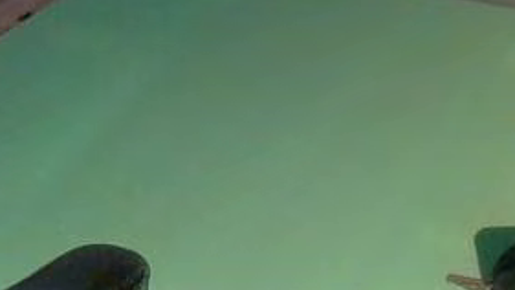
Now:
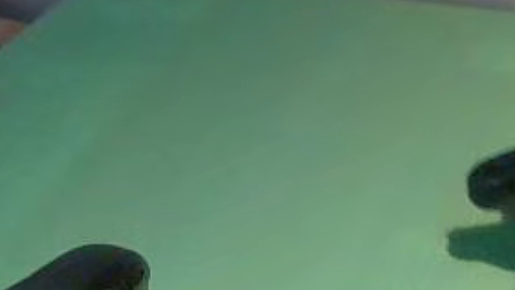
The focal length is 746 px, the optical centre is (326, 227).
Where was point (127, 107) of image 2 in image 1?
[158, 80]
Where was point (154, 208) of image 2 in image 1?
[178, 181]
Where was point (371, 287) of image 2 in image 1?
[389, 275]
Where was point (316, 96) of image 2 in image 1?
[347, 83]
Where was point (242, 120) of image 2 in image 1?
[272, 101]
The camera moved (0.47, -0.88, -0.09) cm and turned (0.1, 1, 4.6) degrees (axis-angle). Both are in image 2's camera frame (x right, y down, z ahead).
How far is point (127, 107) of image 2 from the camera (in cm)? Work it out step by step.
Match in image 1: (158, 80)
Lens distortion: small
With the camera's turn undone = (158, 80) rotated by (-0.1, -1, -4.6) degrees = (133, 95)
Disparity in y = 95 − 107 = -12 px
Pixels from centre = 95 − 227 = -132 px
Depth = (focal length × move down − pixels from centre × move ahead) / disparity = (746 × (-0.88) − (-132) × (-0.09)) / (-12) = (-656.48 − 11.88) / (-12) = -668.36 / (-12) = 55.7 cm
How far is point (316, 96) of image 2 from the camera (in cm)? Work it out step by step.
Match in image 1: (347, 83)
Lens distortion: small
With the camera's turn undone = (347, 83) rotated by (-0.1, -1, -4.6) degrees = (322, 84)
Disparity in y = 84 − 96 = -12 px
Pixels from centre = 84 − 227 = -143 px
Depth = (focal length × move down − pixels from centre × move ahead) / disparity = (746 × (-0.88) − (-143) × (-0.09)) / (-12) = (-656.48 − 12.87) / (-12) = -669.35 / (-12) = 55.8 cm
